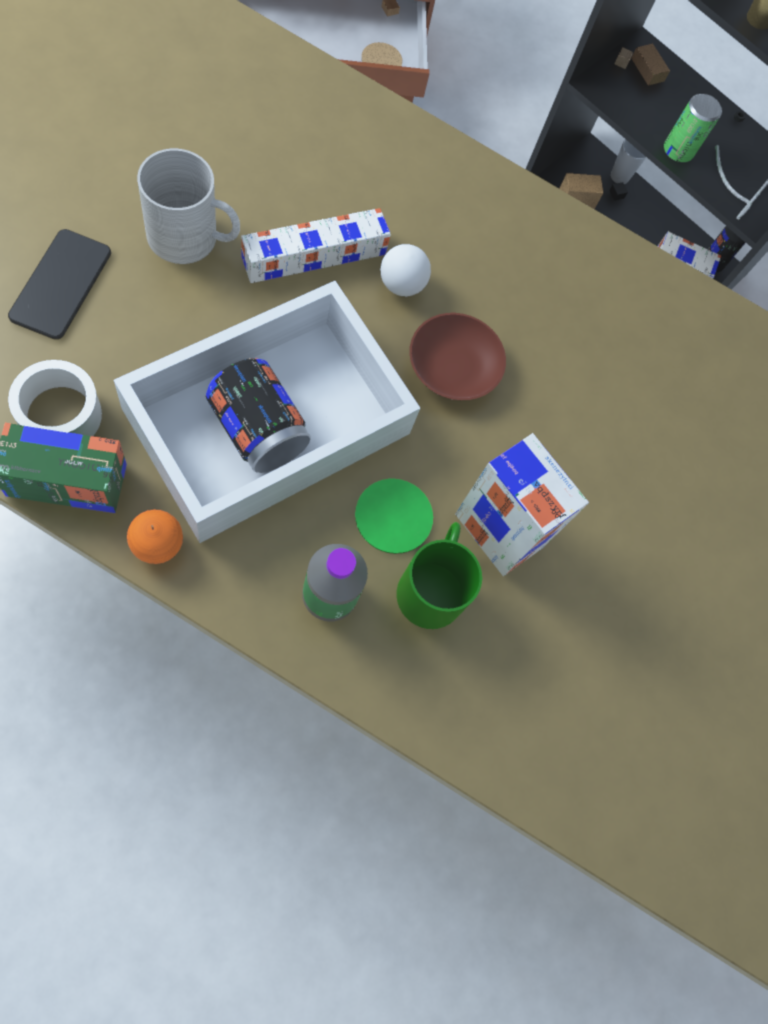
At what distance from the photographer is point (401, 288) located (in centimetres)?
119.7

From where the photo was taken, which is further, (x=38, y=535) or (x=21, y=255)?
(x=38, y=535)

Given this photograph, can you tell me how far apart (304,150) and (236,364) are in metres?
0.414

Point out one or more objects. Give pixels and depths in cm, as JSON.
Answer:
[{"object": "bowl", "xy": [457, 356], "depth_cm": 121.5}, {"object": "mug", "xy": [439, 582], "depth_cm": 110.5}]

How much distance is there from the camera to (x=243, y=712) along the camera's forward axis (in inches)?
66.64

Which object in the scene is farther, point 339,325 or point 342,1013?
point 342,1013

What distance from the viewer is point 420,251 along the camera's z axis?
1195 mm

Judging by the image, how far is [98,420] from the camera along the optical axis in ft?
3.621

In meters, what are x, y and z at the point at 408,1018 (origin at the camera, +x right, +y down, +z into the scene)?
(0.042, 0.867, 1.562)

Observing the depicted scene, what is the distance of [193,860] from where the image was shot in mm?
1596

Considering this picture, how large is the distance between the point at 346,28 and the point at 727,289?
120.5cm

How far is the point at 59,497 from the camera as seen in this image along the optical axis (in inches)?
41.29

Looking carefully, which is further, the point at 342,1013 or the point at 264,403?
the point at 342,1013

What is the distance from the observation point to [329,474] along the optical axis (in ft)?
3.712

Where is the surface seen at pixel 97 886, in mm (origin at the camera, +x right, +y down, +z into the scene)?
(-490, 641, 1561)

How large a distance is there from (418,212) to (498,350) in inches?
9.77

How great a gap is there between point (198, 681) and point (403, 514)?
0.749m

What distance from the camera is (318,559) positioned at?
0.986 m
